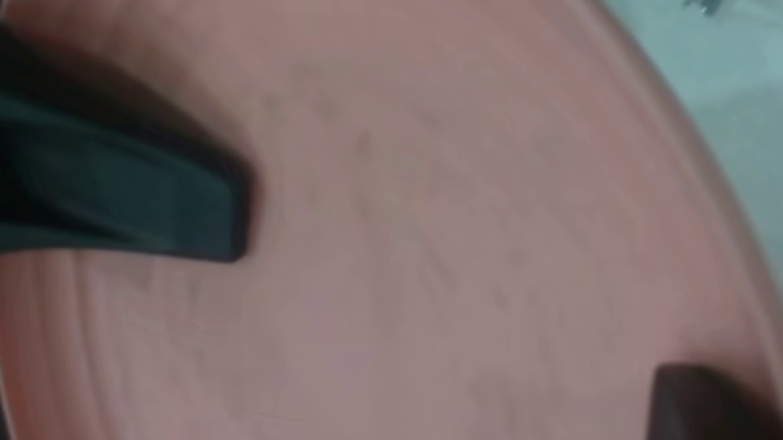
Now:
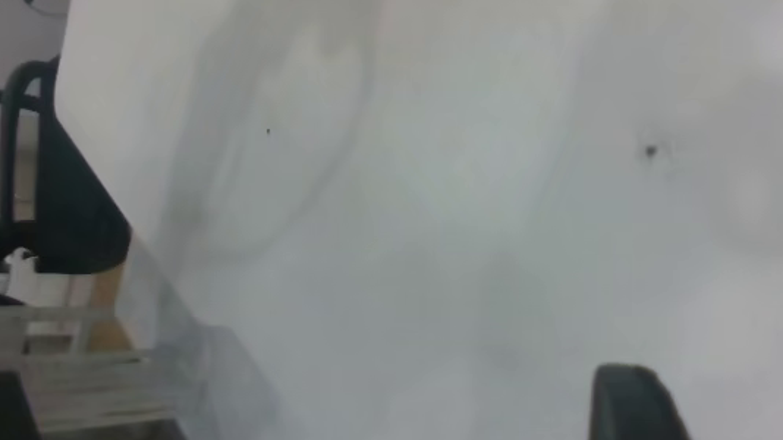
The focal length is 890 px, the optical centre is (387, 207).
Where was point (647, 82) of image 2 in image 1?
out of view
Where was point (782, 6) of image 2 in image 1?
out of view
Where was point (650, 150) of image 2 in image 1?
out of view
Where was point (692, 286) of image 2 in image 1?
out of view
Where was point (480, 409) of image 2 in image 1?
out of view
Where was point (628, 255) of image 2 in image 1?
out of view
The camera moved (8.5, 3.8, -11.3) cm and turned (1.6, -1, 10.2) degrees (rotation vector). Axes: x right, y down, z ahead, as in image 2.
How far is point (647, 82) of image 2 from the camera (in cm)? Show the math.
Same point in image 1: out of view, so can't triangulate
Depth by eye ≈ 33.0 cm
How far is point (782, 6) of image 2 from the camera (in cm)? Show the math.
Same point in image 1: out of view, so can't triangulate
Depth by eye ≈ 28.9 cm
